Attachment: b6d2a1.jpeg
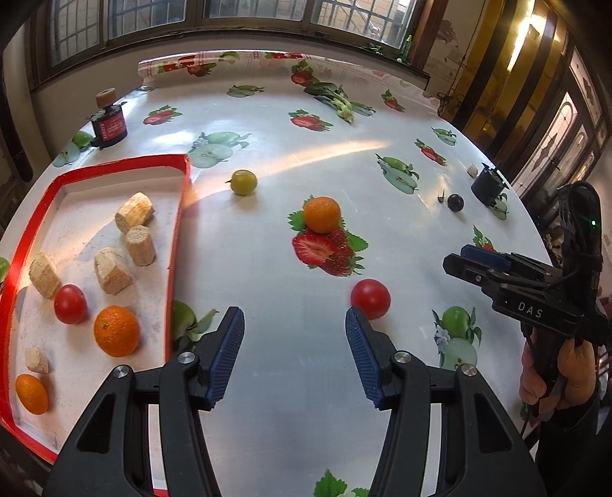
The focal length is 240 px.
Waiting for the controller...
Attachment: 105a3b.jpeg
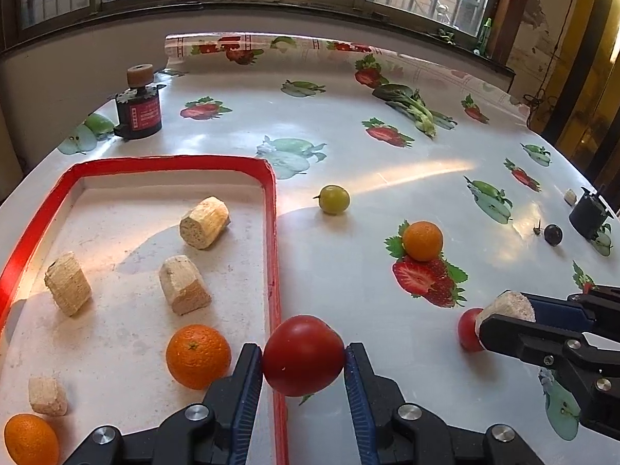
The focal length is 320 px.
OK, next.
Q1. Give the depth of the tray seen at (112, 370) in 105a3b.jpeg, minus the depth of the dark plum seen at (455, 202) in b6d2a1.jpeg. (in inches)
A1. -4.8 inches.

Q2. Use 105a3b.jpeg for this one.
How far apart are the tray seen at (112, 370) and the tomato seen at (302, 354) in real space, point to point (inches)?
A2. ~5.1 inches.

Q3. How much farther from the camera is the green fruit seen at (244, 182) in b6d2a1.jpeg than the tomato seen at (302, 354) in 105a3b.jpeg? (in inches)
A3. 4.3 inches.

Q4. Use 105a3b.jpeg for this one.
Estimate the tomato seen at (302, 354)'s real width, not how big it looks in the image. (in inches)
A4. ~1.3 inches.

